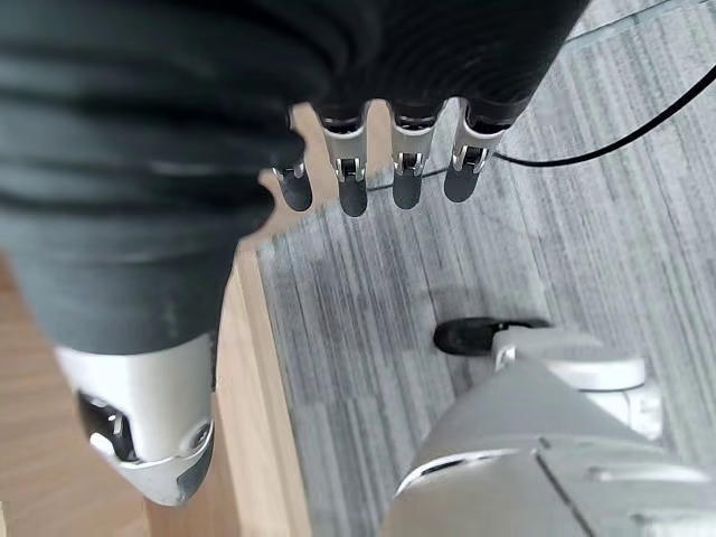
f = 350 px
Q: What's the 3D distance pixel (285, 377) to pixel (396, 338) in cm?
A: Around 24.9 cm
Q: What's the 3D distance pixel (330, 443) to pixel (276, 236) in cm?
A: Around 42.8 cm
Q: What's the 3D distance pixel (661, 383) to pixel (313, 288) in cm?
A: Around 57.5 cm
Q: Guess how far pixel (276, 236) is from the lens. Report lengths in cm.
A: Around 73.4 cm
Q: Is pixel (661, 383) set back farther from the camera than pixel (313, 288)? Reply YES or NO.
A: NO
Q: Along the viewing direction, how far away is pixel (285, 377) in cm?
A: Around 72.7 cm
